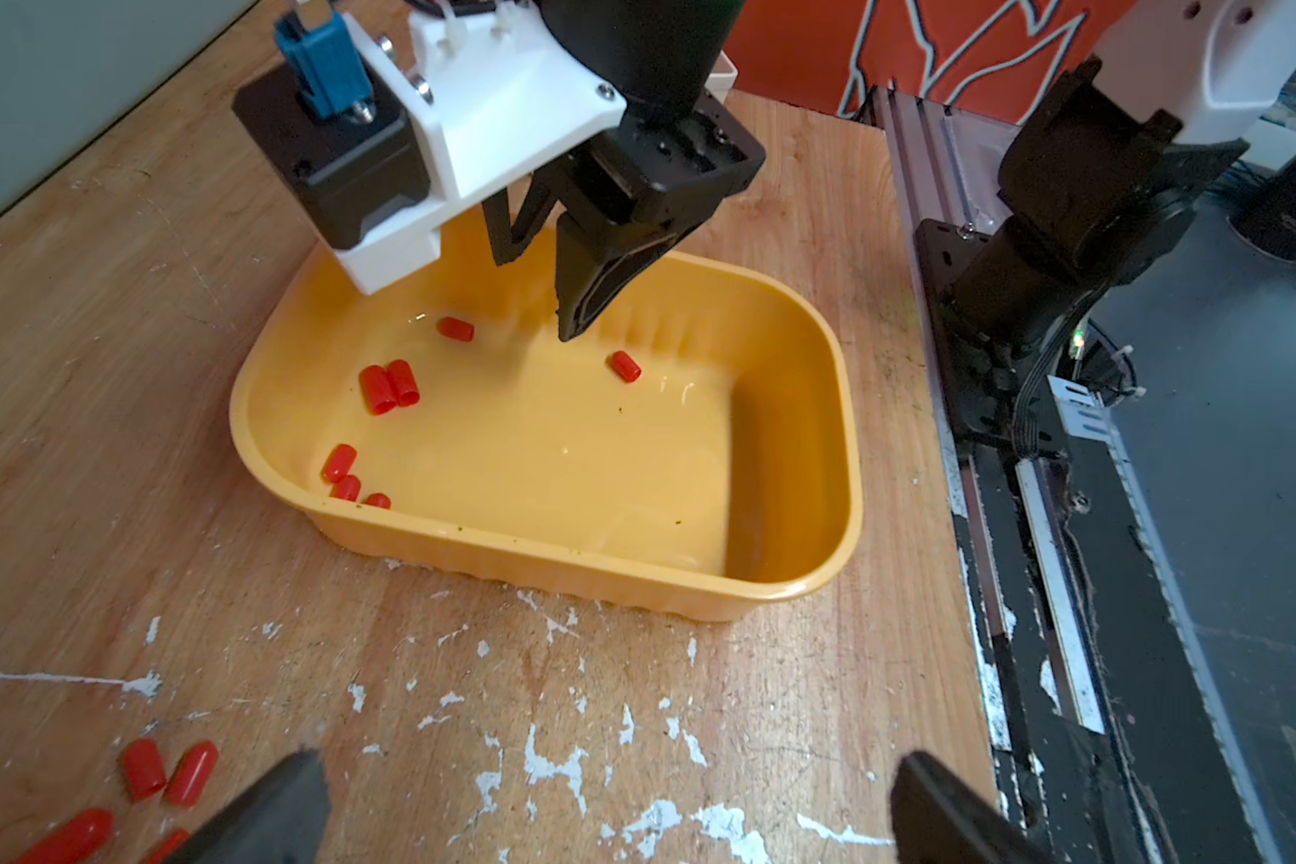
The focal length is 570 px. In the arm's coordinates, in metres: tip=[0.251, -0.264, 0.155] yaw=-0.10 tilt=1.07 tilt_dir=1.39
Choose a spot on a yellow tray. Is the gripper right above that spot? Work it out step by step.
Yellow tray: at (668, 494)
Where the gripper would land: (547, 828)
Gap right in the image ≈ 0.056 m
Gap up in the image ≈ 0.137 m
Image right, in the arm's axes = (cos(yaw), sin(yaw)) = (cos(-0.10), sin(-0.10)) = (0.995, -0.100)
Image up, in the arm's axes = (-sin(yaw), cos(yaw)) = (0.100, 0.995)
Move = gap right × image right + gap up × image up = 0.056 × (0.995, -0.100) + 0.137 × (0.100, 0.995) = (0.069, 0.131) m
New position = tip + move = (0.251, -0.264) + (0.069, 0.131) = (0.320, -0.133) m
Length of the move = √(0.069² + 0.131²) = 0.148 m
Lined up (within 0.02 m)? 0.148 ≥ 0.02, so no
